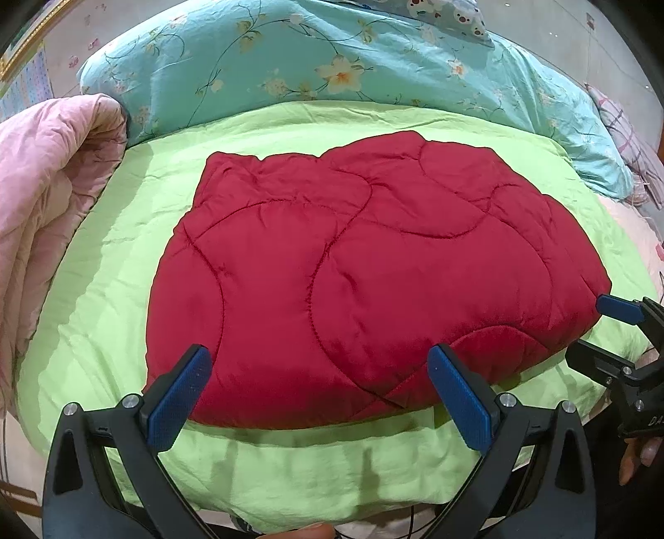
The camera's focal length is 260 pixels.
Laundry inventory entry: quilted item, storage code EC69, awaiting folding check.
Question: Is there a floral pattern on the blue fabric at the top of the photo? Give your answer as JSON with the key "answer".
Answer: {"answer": "yes"}

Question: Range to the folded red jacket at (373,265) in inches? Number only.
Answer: 6.3

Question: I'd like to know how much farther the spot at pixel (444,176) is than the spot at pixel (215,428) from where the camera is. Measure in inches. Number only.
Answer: 2.0

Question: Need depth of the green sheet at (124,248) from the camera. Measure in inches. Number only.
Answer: 12.3

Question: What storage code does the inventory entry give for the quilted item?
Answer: The storage code given is EC69.

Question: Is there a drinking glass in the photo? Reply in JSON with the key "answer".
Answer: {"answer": "no"}

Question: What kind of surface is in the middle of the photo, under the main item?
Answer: A light green cloth sheet

